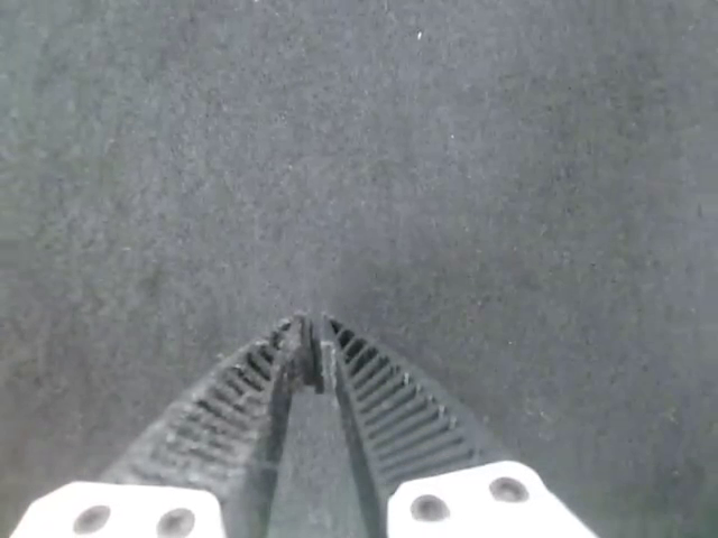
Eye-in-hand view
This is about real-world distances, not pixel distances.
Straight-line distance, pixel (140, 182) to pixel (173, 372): 55 millimeters.
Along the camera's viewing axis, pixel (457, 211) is 149 millimeters out.
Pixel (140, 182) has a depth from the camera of 145 millimeters.
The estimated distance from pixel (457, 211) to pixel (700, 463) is 104 millimeters.
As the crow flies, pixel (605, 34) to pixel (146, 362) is 165 millimeters.
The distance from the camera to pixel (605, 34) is 154 millimeters.
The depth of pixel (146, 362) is 143 millimeters.
